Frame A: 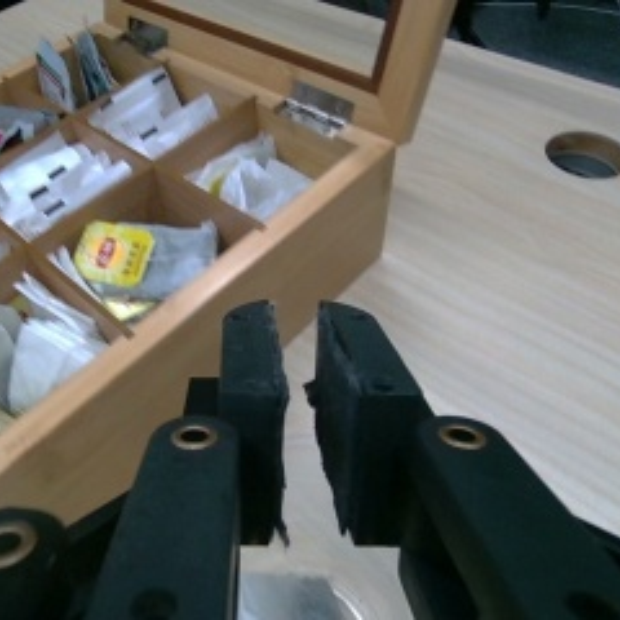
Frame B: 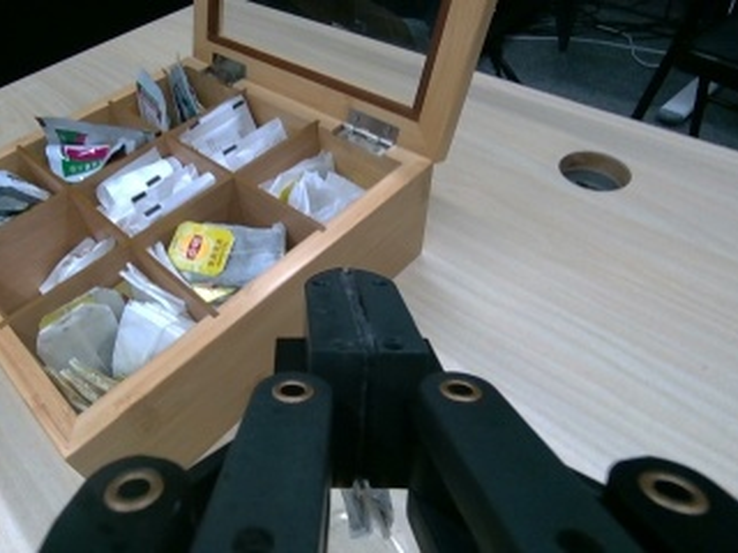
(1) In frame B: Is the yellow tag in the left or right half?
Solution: Left.
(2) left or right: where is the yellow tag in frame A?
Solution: Left.
